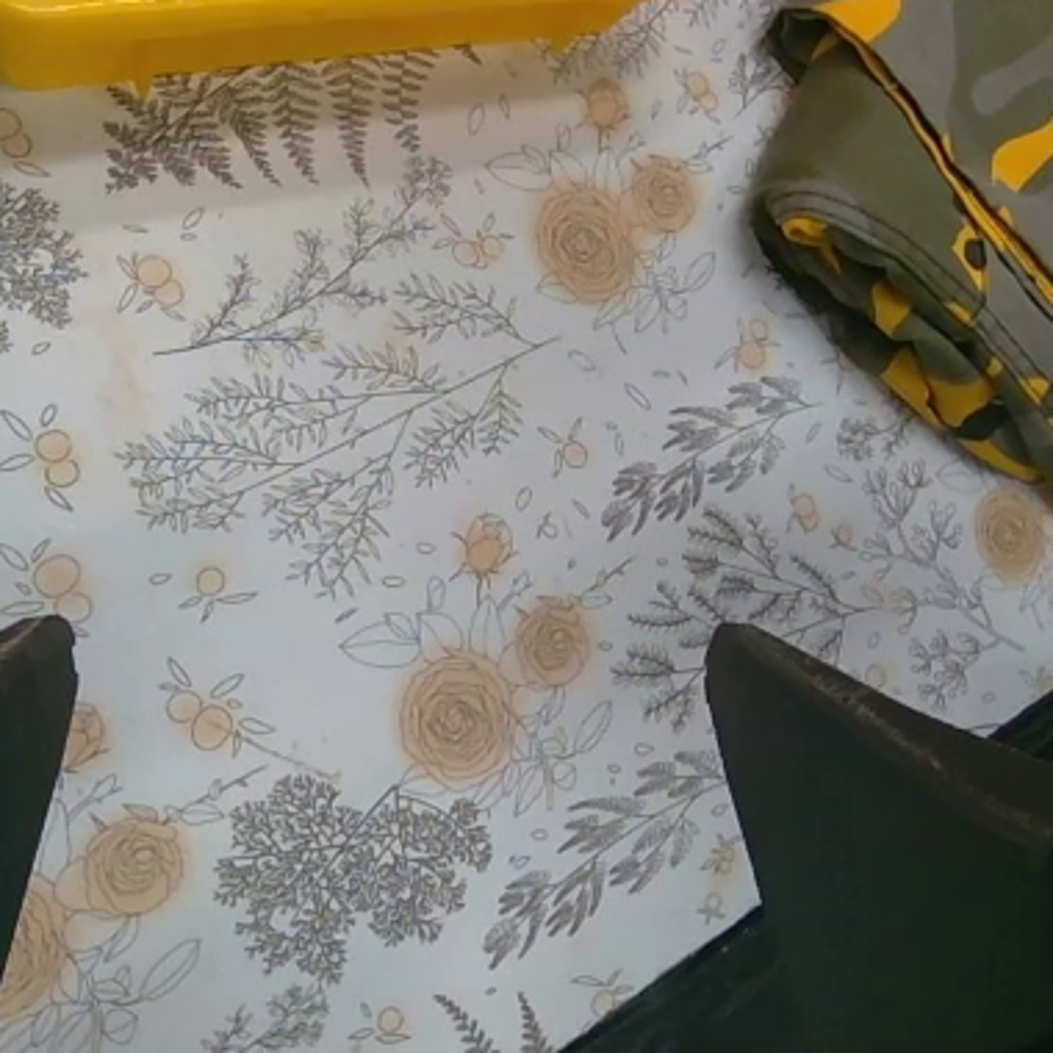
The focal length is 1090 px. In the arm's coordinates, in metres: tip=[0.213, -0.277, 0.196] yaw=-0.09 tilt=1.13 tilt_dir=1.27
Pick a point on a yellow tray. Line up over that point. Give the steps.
Yellow tray: pixel (134, 1)
Going straight down, the gripper lands at: (142, 696)
Offset right in the picture ≈ -0.025 m
Offset up in the picture ≈ 0.168 m
Picture right, in the arm's axes = (cos(yaw), sin(yaw)) = (cos(-0.09), sin(-0.09)) = (0.996, -0.090)
Picture up, in the arm's axes = (-sin(yaw), cos(yaw)) = (0.090, 0.996)
Move = offset right * picture right + offset up * picture up = -0.025 * (0.996, -0.090) + 0.168 * (0.090, 0.996) = (-0.010, 0.170) m
Target = tip + move = (0.213, -0.277) + (-0.010, 0.170) = (0.203, -0.107) m
Distance to move = sqrt((-0.010)^2 + 0.170^2) = 0.170 m
Lined up before the move (within 0.02 m)? 0.170 >= 0.02, so no
